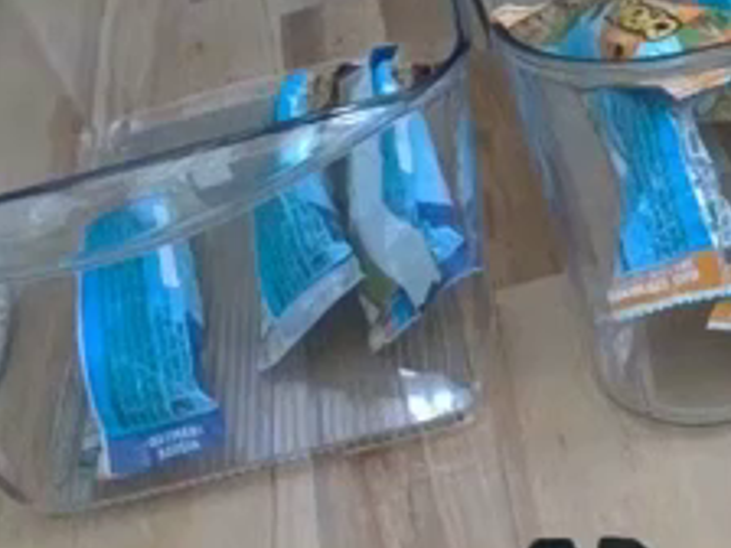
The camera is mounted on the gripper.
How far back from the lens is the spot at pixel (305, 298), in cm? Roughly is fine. About 24 centimeters.
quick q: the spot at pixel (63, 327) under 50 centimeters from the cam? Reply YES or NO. YES.
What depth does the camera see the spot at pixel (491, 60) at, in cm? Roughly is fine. About 42 centimeters.
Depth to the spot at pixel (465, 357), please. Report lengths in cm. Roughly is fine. About 27 centimeters.
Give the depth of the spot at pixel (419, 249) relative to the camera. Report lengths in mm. About 241 millimeters.
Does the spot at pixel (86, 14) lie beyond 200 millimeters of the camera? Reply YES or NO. YES.
